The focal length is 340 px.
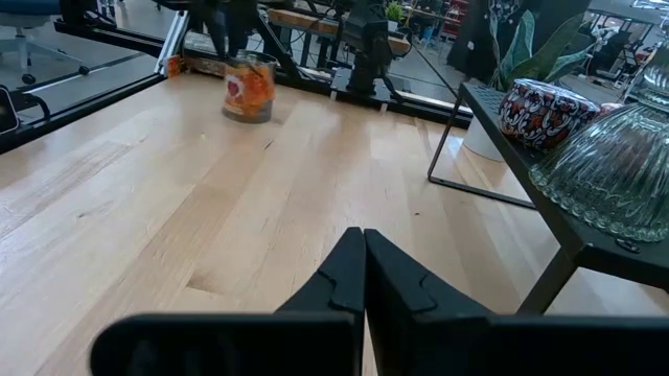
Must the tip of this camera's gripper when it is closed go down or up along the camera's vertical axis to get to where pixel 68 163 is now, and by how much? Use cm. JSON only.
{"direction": "up", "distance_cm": 4.4}

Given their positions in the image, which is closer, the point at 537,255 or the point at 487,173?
the point at 537,255

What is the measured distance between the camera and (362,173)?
0.45 metres

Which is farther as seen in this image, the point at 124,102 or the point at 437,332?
the point at 124,102

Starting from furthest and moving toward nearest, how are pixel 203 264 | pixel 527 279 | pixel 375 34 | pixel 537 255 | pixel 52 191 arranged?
pixel 375 34 > pixel 537 255 > pixel 527 279 > pixel 52 191 > pixel 203 264

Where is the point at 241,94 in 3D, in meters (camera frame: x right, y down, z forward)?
(-0.133, -0.136, 0.484)

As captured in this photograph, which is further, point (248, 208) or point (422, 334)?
point (248, 208)

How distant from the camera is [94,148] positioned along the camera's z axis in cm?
36.0

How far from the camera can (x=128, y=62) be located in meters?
0.59

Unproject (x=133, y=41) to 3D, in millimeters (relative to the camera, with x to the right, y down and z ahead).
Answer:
(-417, -306, 694)

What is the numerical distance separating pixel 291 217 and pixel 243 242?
0.06 meters

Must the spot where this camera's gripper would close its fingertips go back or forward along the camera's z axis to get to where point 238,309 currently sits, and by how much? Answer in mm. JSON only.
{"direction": "forward", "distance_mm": 131}

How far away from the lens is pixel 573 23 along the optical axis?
451 millimetres

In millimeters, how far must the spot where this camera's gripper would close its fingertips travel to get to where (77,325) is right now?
206

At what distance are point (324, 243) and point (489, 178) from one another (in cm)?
33.6

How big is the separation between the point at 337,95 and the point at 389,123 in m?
0.13

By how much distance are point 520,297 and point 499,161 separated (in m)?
0.34

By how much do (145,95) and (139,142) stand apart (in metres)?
0.15

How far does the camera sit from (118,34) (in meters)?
0.70

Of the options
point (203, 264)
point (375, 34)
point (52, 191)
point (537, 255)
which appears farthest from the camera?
point (375, 34)

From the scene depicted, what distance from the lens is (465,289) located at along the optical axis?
31.0 cm

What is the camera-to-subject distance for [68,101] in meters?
0.42

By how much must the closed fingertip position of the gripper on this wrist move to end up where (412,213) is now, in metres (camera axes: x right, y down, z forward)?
(0.079, 0.010, 0.285)

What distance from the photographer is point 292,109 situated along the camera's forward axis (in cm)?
58.5

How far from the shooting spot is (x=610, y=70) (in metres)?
3.04

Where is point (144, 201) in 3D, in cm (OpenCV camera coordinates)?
(-17.6, 1.1, 31.2)

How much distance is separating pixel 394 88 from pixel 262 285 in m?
0.57
